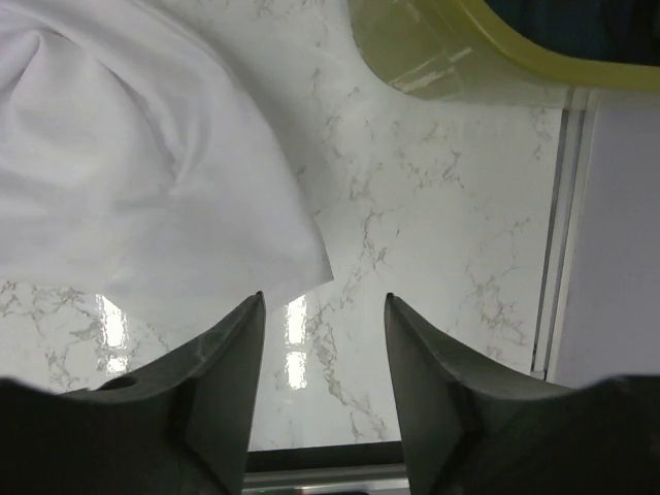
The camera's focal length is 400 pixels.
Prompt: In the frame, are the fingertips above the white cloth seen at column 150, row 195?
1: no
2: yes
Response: 1: no

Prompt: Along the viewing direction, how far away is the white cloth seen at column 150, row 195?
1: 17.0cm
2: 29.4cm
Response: 2: 29.4cm

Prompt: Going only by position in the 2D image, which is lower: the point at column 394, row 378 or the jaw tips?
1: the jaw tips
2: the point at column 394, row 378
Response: 2: the point at column 394, row 378

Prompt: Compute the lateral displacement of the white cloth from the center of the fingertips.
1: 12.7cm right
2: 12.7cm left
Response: 2: 12.7cm left

